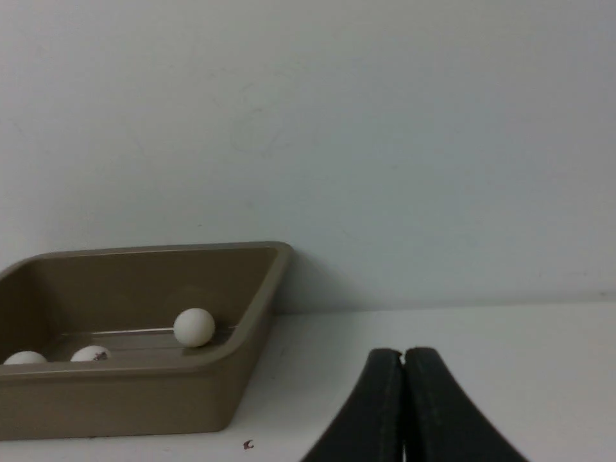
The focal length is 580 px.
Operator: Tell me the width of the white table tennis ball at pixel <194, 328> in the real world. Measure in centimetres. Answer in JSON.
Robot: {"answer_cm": 3.9}
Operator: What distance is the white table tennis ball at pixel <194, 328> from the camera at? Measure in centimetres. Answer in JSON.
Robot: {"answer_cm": 59.3}
